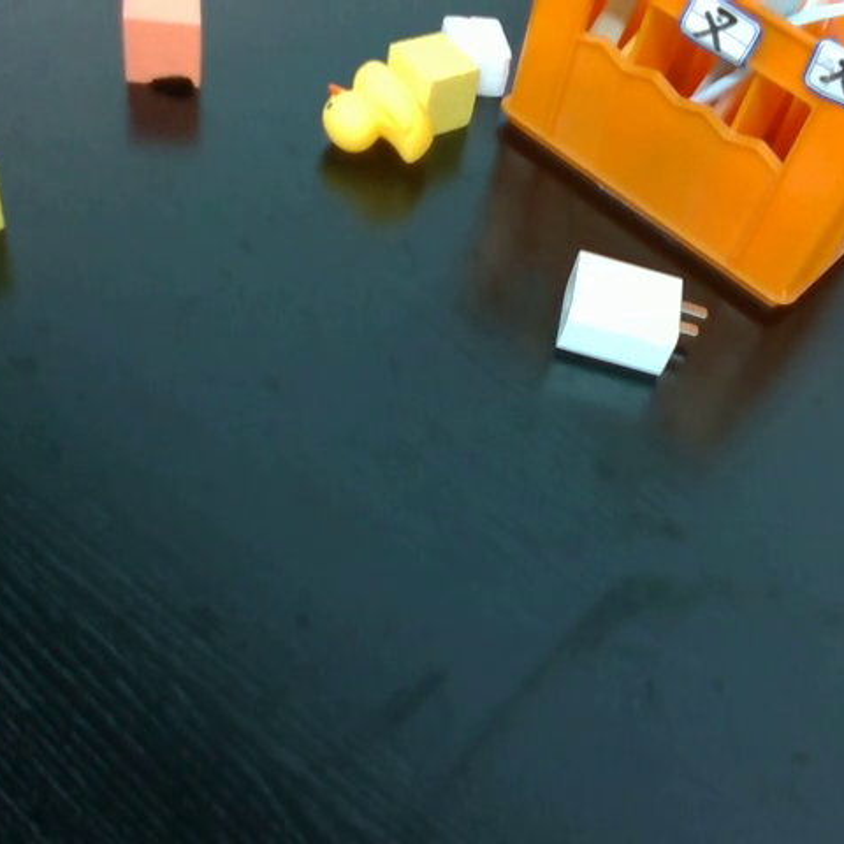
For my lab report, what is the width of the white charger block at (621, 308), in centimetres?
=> 5.5 centimetres
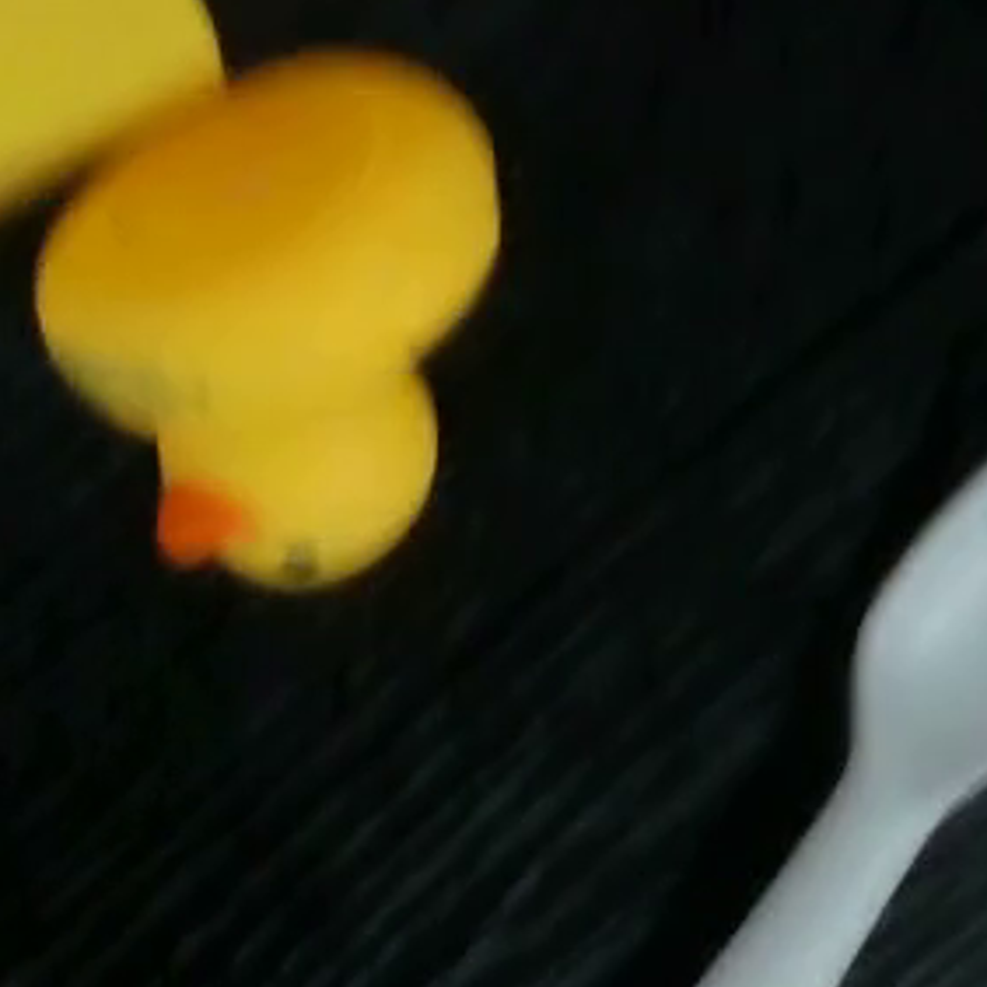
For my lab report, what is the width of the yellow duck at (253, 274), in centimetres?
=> 3.9 centimetres
